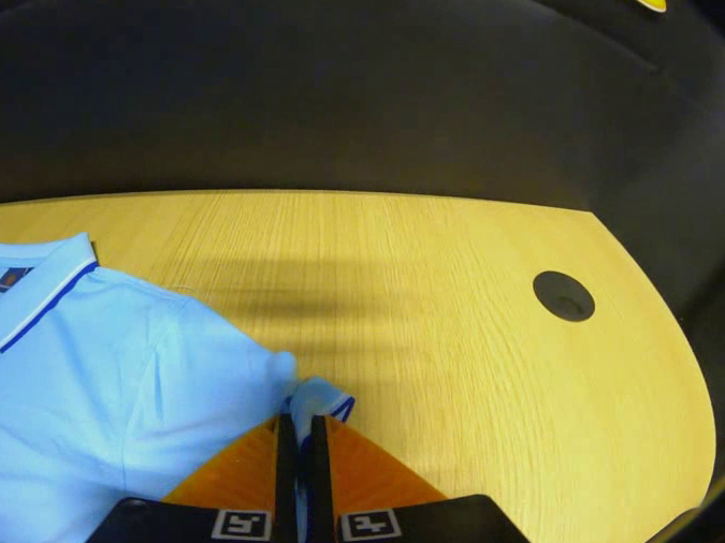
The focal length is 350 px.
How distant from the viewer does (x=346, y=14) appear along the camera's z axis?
0.160 meters

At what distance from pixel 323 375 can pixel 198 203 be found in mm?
219

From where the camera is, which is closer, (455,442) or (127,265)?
(455,442)

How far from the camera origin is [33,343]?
0.141 m

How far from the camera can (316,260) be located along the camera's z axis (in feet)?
0.792

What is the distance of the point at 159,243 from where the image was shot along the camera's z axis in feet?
0.786

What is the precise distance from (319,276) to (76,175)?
0.279 meters

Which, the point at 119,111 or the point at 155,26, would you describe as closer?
the point at 155,26

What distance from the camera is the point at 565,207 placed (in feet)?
1.121

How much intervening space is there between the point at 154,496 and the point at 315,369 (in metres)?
0.112

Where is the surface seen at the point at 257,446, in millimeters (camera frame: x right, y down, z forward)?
(-35, 73, 105)

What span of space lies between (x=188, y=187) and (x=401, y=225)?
0.204 m

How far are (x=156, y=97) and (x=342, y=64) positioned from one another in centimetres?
14.0

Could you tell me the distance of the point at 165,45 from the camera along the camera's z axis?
0.508 ft

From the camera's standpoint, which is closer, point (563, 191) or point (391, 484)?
point (391, 484)

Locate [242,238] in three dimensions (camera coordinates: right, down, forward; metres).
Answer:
(-0.092, -0.029, 0.252)

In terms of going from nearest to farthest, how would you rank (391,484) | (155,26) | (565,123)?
(391,484)
(155,26)
(565,123)

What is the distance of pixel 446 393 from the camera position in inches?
6.70

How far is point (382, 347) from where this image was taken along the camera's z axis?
190 millimetres

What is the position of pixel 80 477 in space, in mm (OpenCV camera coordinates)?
(-130, 118, 95)

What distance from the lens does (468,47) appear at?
0.185 meters

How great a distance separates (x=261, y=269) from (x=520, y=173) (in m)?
0.257

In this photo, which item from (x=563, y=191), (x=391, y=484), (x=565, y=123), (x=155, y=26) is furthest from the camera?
(x=563, y=191)
